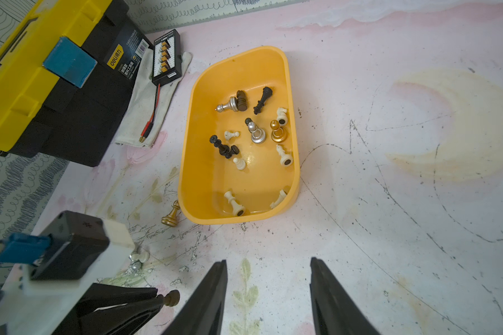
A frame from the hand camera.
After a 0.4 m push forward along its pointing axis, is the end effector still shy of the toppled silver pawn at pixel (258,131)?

no

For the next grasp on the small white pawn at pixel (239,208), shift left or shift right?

left

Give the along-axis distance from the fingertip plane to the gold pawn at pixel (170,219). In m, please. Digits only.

0.16

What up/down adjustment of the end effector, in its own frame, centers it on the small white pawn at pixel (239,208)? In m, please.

0.08 down

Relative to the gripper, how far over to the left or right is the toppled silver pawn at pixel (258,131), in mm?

14 to the left

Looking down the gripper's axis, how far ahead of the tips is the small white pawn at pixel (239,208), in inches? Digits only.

6

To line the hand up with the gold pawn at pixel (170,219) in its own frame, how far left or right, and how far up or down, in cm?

15 to the left, 12 down

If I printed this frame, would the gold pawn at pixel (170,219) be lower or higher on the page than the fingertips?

higher

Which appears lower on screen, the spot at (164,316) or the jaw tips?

the spot at (164,316)

